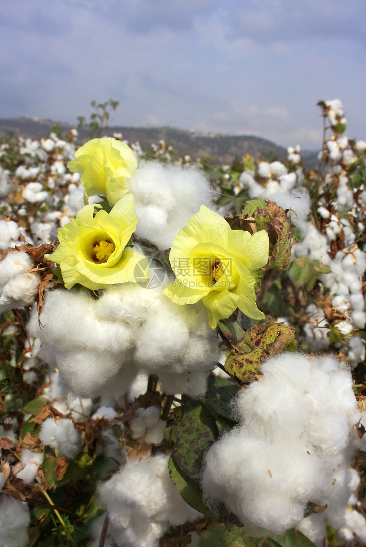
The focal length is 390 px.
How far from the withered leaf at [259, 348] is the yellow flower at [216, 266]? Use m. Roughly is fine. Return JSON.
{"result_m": 0.06}

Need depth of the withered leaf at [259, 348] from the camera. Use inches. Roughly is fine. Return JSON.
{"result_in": 9}

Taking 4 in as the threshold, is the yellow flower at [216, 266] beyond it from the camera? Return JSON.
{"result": true}

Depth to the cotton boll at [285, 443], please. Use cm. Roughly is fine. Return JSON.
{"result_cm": 23}

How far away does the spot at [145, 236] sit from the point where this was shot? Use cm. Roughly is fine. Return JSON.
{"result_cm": 28}

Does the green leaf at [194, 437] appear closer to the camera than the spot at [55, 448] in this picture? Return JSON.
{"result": true}

